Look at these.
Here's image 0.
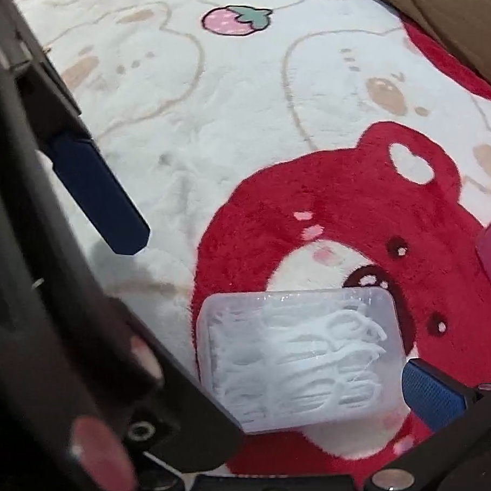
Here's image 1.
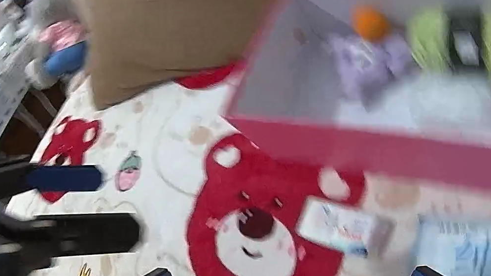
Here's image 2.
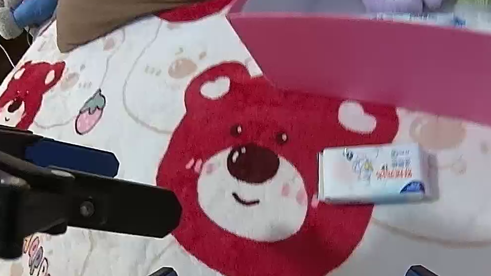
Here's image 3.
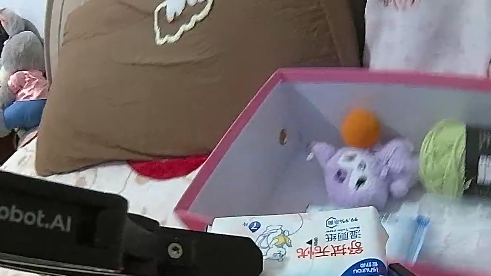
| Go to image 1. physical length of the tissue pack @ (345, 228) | 9.6 centimeters. |
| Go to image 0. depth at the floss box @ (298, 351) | 16.7 centimeters. |
